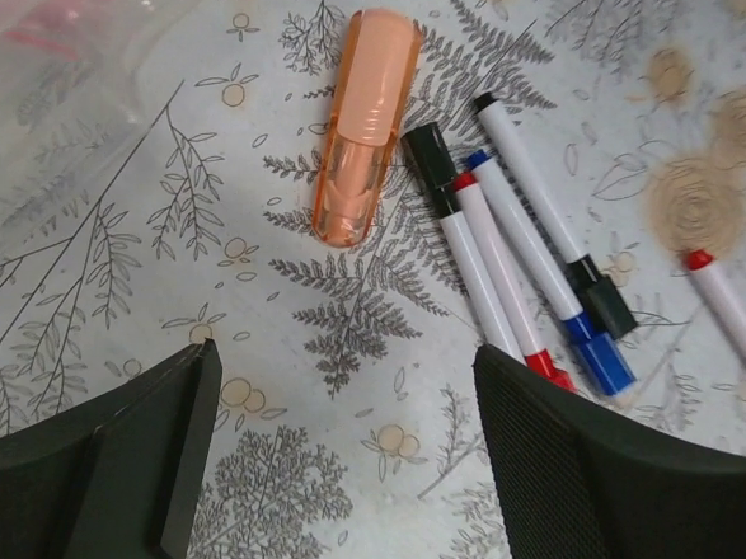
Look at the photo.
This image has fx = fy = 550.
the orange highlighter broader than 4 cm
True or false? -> false
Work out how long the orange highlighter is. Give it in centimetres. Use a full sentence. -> Taking its longest dimension, the orange highlighter measures about 8.5 cm.
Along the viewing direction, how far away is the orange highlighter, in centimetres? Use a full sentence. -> The estimated depth of the orange highlighter from the camera is 19.1 cm.
